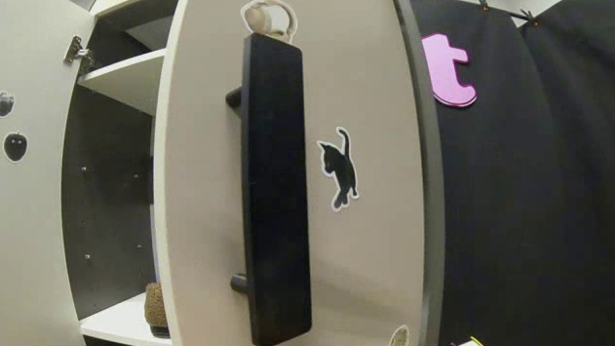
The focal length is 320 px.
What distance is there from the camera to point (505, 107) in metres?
0.771

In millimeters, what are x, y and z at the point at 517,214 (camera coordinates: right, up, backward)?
(563, -100, -696)

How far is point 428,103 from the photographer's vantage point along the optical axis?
12.83 inches

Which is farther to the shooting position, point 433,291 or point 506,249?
point 506,249

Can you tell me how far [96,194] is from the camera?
0.471 m

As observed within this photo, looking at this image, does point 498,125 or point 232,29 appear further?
point 498,125

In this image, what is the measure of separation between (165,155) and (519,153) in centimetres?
89.9

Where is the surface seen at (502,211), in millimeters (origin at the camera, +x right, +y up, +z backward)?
(513, -93, -701)

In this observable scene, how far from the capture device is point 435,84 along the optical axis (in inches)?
31.35

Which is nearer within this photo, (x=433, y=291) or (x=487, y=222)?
(x=433, y=291)

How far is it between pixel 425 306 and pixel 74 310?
0.508 m

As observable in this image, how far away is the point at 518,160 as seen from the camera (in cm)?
73.0

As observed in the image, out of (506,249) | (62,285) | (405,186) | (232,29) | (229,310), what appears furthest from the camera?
(506,249)

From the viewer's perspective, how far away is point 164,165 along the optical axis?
0.389 ft

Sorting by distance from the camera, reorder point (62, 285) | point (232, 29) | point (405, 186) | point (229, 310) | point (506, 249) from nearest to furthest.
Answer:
1. point (229, 310)
2. point (232, 29)
3. point (405, 186)
4. point (62, 285)
5. point (506, 249)

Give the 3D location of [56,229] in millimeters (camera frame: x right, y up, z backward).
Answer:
(-380, -74, -351)

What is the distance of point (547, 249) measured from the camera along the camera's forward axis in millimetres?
662

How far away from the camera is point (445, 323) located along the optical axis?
0.646 metres

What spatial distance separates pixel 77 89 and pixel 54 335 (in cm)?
45.2

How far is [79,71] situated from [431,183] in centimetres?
57.6

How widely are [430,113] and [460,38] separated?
2.504 feet

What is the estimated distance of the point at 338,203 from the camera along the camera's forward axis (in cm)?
19.6

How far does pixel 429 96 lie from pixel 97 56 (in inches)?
22.10
